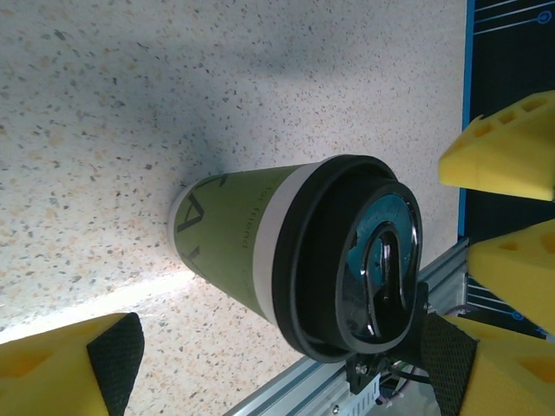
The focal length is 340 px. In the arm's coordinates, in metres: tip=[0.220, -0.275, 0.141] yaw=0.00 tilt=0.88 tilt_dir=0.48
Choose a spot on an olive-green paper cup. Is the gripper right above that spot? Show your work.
Olive-green paper cup: pixel (235, 235)
Spot straight below the gripper: (108, 252)
Gap right in the image ≈ 0.023 m
Gap up in the image ≈ 0.017 m
Image right, in the arm's axes = (cos(yaw), sin(yaw)) = (cos(0.00), sin(0.00)) = (1.000, 0.000)
Image up, in the arm's axes = (-sin(yaw), cos(yaw)) = (0.000, 1.000)
Move = gap right × image right + gap up × image up = 0.023 × (1.000, 0.000) + 0.017 × (0.000, 1.000) = (0.023, 0.017) m
Target = tip + move = (0.220, -0.275) + (0.023, 0.017) = (0.243, -0.258) m
Length of the move = √(0.023² + 0.017²) = 0.029 m
Lined up (within 0.02 m)? 0.029 ≥ 0.02, so no
